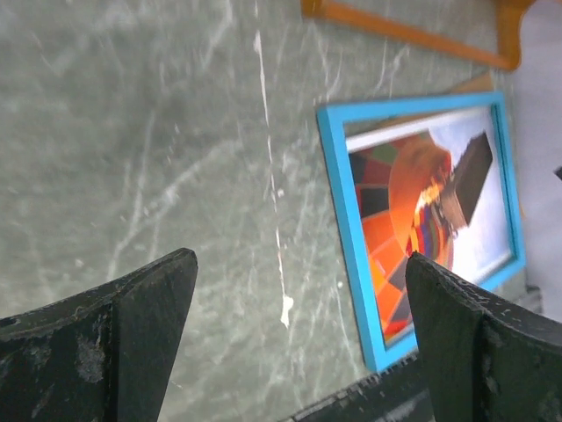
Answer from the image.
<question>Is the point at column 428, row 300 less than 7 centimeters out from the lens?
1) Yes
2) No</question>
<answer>2)</answer>
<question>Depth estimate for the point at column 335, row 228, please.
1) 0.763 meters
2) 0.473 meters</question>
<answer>2)</answer>
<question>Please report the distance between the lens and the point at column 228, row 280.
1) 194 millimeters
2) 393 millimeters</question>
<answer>2)</answer>
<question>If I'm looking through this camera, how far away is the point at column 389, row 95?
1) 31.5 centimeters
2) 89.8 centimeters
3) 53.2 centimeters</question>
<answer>3)</answer>
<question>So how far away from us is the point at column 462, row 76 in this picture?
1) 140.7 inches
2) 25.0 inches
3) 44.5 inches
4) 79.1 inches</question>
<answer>2)</answer>
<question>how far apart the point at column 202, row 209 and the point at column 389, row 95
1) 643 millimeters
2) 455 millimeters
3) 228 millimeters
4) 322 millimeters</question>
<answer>4)</answer>
